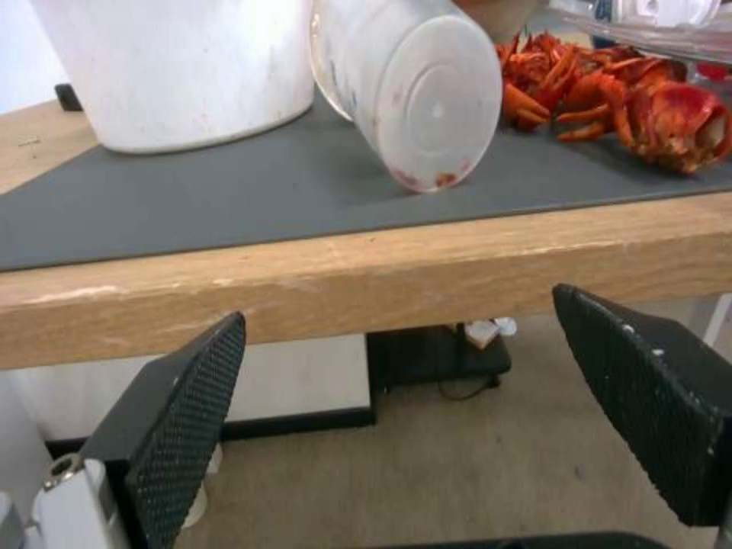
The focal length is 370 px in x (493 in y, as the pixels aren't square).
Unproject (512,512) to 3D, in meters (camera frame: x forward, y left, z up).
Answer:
(0.869, -0.348, -0.420)

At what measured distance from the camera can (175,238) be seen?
0.535 feet

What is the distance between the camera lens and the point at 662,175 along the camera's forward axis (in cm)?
15.6

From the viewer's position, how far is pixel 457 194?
16.4cm

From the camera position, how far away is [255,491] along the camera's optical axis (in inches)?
37.36

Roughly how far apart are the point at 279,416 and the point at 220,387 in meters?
1.02

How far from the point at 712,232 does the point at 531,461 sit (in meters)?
0.96

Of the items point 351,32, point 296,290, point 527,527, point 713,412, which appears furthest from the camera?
point 527,527

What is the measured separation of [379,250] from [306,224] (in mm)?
39

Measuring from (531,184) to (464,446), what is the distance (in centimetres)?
92.7

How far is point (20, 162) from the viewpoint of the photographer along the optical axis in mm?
299

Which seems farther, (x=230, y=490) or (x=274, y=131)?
(x=230, y=490)

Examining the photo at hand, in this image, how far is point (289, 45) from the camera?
0.28m

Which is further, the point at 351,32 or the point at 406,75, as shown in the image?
the point at 351,32

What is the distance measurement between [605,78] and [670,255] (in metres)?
0.09

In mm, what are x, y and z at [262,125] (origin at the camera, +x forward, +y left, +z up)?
(286, 80, 88)

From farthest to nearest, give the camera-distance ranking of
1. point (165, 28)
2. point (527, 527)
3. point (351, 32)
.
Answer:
point (527, 527) → point (165, 28) → point (351, 32)

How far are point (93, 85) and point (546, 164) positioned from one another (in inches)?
11.64

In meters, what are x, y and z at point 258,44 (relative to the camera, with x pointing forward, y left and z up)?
(0.259, 0.075, 0.123)

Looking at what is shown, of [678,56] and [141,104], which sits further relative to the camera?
[141,104]

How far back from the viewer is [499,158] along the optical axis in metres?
0.19

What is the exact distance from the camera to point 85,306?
13.6cm

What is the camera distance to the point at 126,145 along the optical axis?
0.27 m
